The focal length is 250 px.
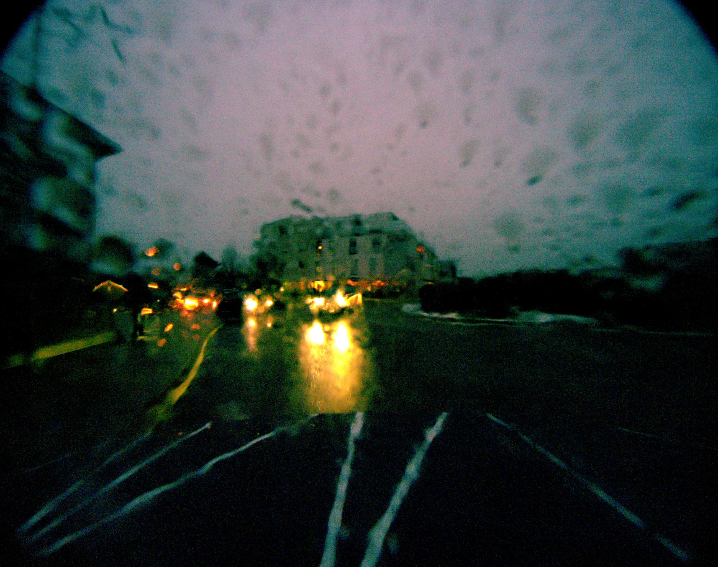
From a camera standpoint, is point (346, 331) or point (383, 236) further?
point (383, 236)

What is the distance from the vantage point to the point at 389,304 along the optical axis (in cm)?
2211

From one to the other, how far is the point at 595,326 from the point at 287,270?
40.0m

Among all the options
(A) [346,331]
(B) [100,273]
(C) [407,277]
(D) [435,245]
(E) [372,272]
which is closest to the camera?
(B) [100,273]

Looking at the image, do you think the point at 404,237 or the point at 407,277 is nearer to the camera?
the point at 407,277

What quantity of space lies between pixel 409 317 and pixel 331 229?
30015 millimetres

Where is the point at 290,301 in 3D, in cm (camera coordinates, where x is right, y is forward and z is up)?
(-872, 3136, -183)

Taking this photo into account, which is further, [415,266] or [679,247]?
[679,247]

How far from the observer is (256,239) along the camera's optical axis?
45.7 meters

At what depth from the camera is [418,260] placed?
42.6m

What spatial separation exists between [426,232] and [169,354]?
186 ft

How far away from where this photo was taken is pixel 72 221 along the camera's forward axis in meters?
4.47

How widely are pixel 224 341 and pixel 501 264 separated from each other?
29064mm

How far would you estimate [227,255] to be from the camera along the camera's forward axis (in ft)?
128

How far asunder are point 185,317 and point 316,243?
28042 millimetres

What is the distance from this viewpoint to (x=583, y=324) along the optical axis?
7894 millimetres

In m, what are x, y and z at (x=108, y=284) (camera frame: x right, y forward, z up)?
(-6.19, 6.19, 0.05)

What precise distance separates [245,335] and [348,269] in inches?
1154

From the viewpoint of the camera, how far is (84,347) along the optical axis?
219 inches

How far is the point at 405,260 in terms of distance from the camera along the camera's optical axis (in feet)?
112

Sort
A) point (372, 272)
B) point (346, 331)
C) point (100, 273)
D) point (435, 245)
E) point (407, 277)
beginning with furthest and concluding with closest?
point (435, 245)
point (372, 272)
point (407, 277)
point (346, 331)
point (100, 273)

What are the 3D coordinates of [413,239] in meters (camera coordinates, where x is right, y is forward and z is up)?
(8.47, 39.79, 7.38)

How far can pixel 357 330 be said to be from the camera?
9.54 meters
